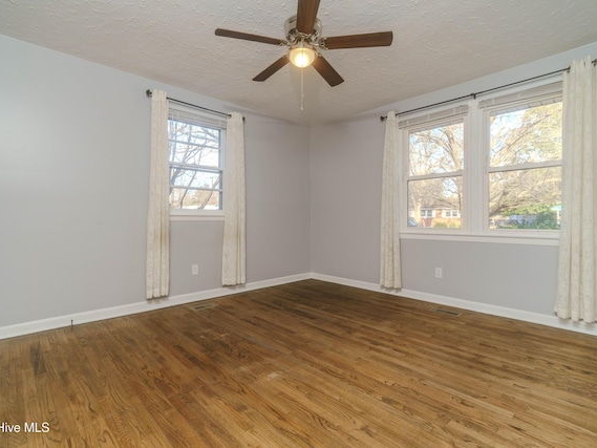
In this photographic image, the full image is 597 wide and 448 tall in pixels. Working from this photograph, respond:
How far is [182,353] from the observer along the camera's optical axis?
2258mm

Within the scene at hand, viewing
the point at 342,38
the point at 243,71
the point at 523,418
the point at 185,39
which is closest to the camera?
the point at 523,418

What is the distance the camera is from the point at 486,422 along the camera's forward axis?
153 centimetres

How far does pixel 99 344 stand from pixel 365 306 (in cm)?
273

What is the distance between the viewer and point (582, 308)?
2.71m

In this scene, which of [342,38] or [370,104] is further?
[370,104]

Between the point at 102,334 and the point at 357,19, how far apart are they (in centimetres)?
350

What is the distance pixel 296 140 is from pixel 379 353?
12.0 ft

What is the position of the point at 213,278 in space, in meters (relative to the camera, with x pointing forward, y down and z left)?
(3.89, 0.74, 1.16)

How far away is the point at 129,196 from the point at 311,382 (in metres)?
2.70

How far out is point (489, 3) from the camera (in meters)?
2.24

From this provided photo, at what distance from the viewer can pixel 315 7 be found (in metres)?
1.74

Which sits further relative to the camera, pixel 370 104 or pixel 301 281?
pixel 301 281

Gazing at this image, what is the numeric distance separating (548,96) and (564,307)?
81.8 inches

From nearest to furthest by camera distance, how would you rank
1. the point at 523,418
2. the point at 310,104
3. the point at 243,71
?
the point at 523,418 → the point at 243,71 → the point at 310,104

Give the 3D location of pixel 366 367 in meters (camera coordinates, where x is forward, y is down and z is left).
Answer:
(2.07, 1.02, -0.48)

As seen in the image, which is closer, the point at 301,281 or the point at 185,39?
the point at 185,39

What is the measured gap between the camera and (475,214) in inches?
135

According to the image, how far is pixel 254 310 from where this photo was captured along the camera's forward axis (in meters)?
3.37

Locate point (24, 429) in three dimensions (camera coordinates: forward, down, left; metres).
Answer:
(1.40, 1.02, 1.36)

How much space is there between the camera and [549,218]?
3012 mm

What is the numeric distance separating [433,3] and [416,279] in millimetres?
2975

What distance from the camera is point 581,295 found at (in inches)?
107
